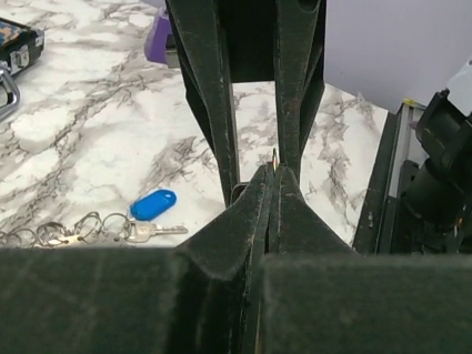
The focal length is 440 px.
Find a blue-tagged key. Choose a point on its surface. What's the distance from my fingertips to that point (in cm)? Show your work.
Where the fingertips would meet: pixel (275, 178), depth ≈ 14.9 cm
Blue-tagged key: pixel (153, 204), depth ≈ 39.0 cm
Forward = object depth - fingertip depth = 39.0 - 14.9 = 24.1 cm
Right of the fingertips ≈ -12.0 cm
Down from the fingertips ≈ 5.4 cm
Distance = √(forward² + right² + down²) = √(24.1² + (-12.0)² + 5.4²) = 27.5 cm
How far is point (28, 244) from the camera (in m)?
0.32
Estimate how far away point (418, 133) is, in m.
0.47
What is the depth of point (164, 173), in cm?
43.5
